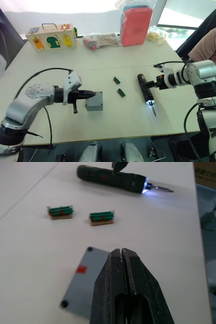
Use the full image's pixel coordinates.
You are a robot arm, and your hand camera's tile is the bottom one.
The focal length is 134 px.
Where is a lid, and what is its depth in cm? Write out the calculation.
Position in the image: (83, 278)
Opposite edges: (74, 313), (93, 247)
Size in the image = √((93 - 74)² + (313 - 247)²) = 69 px
Physical size ≈ 7.6 cm
Distance = focal length · physical size / size in the image = 134 · 7.6 / 69 = 14.8 cm
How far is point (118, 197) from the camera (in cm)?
31.6
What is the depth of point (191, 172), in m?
0.399
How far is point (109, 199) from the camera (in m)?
0.311
